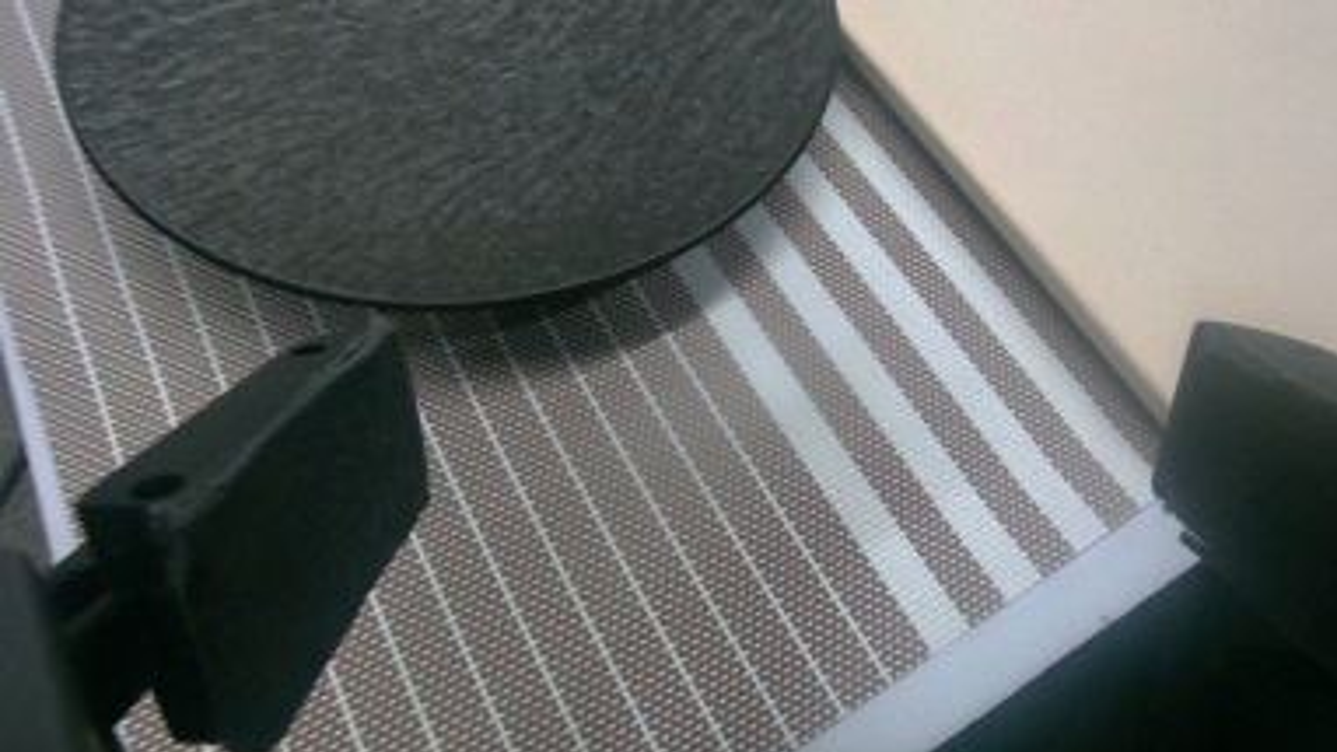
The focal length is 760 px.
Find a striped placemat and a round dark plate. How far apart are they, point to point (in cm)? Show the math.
Striped placemat: at (701, 578), depth ≈ 17.5 cm
Round dark plate: at (435, 131), depth ≈ 21.1 cm
Difference in the image plane ≈ 14.0 cm
Depth difference = 21.1 − 17.5 = 3.6 cm
Distance = √(difference in the image plane² + depth difference²) = √(14.0² + 3.6²) = 14.5 cm
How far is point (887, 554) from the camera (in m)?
0.182
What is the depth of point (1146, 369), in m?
0.202
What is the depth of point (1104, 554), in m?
0.188
